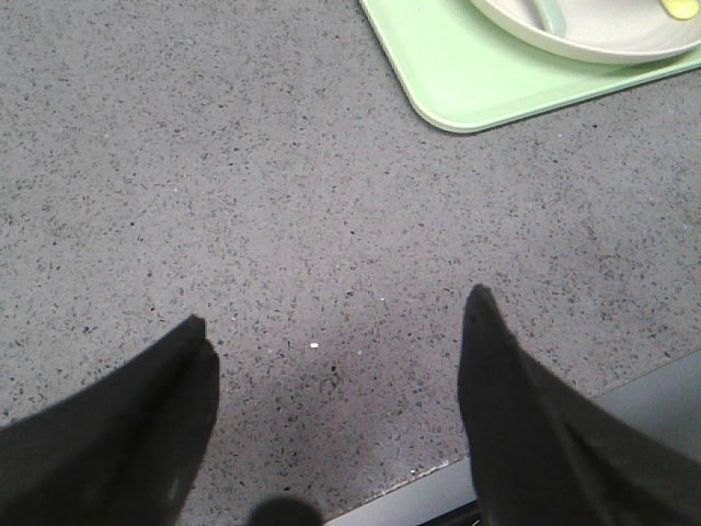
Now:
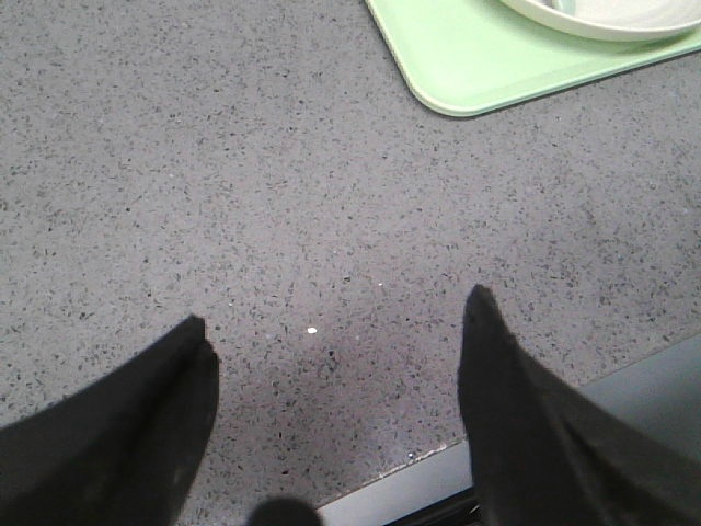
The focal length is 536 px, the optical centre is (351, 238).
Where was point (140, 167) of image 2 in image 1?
[145, 181]
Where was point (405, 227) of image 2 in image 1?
[407, 242]
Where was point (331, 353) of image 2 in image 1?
[333, 368]
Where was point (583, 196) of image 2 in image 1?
[583, 212]
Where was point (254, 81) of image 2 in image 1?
[258, 97]
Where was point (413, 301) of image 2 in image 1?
[415, 316]
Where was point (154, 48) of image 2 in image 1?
[160, 64]
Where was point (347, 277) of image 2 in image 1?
[350, 292]
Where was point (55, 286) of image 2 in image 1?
[59, 300]
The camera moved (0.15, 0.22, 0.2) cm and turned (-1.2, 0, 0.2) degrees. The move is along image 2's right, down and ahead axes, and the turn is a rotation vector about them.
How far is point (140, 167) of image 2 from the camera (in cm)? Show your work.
In image 1: (145, 181)
Lens distortion: small
Without the rotation = (145, 181) rotated by (1.2, 0, -0.2) degrees = (144, 170)
Disparity in x = 144 - 140 = 4 px, too small to triangulate
Estimated depth ≈ 31.2 cm
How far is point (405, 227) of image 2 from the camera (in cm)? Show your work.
In image 1: (407, 242)
Lens distortion: small
Without the rotation = (407, 242) rotated by (1.2, 0, -0.2) degrees = (407, 231)
Disparity in y = 231 - 227 = 4 px, too small to triangulate
Estimated depth ≈ 31.0 cm
